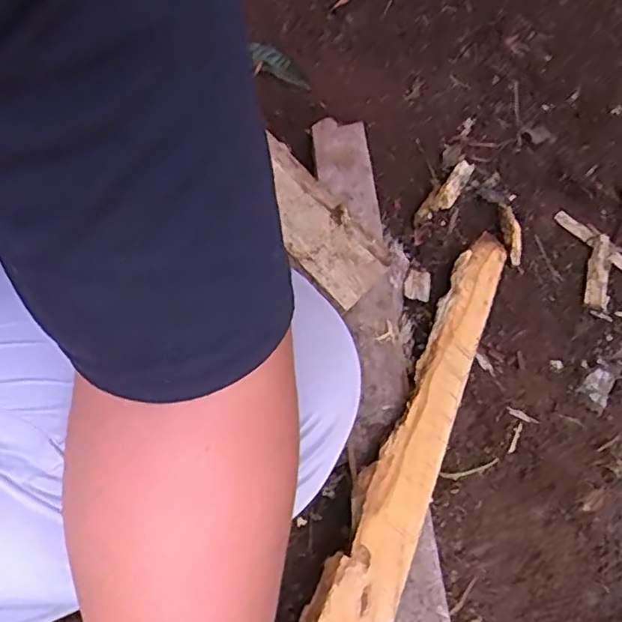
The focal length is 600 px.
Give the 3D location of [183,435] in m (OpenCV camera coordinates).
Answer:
(-0.050, 0.049, 0.234)

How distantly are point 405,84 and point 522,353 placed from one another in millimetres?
402

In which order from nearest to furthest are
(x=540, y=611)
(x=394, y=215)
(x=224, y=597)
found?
(x=224, y=597), (x=540, y=611), (x=394, y=215)

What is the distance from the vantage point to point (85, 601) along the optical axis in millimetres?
252

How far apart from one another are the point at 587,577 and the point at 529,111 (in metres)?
0.547

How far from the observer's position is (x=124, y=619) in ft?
0.790

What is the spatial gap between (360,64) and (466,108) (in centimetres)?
15.3

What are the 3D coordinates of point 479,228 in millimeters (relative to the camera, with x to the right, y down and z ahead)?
(190, -93, 675)

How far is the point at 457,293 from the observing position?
0.597 metres

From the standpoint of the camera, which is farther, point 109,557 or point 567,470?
point 567,470

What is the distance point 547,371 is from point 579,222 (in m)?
0.201

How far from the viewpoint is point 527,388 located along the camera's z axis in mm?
598

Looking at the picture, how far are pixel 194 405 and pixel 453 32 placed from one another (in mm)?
799

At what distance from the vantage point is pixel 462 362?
56.1 centimetres

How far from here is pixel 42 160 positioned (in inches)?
6.55

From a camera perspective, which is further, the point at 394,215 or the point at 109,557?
the point at 394,215

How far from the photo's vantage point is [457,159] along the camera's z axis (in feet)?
2.281

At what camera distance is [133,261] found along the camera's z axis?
18.8 cm

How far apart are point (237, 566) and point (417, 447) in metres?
0.283

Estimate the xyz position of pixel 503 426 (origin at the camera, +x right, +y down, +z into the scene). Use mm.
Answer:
(184, 110, 573)

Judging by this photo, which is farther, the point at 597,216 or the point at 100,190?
the point at 597,216

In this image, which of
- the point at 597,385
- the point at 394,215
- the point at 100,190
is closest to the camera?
the point at 100,190

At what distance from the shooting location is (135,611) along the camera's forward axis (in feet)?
0.783
